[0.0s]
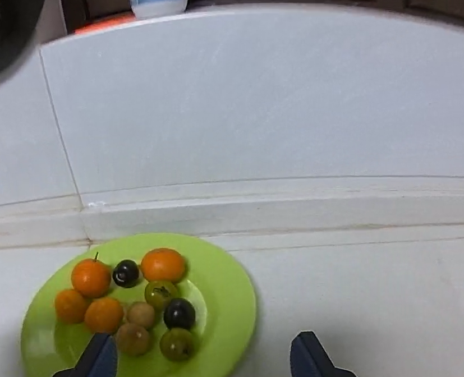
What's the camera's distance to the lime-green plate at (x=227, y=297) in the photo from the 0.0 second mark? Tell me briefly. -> Somewhere near 0.293 metres.
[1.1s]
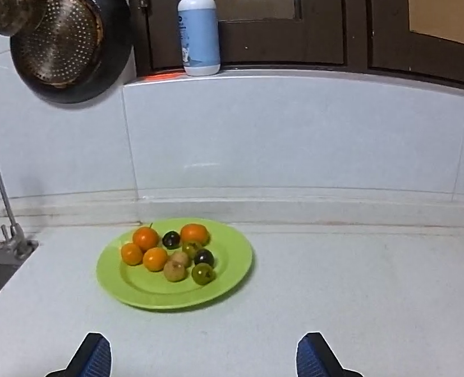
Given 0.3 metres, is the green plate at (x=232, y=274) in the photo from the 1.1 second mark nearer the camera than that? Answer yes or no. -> No.
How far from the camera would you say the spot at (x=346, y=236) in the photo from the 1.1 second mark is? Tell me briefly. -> Close to 0.539 metres.
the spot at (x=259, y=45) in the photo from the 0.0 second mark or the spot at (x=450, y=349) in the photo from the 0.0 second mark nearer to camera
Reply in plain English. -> Closer: the spot at (x=450, y=349) in the photo from the 0.0 second mark
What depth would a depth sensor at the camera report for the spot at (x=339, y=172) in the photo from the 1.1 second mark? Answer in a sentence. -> The camera is 0.558 metres from the spot at (x=339, y=172) in the photo from the 1.1 second mark.
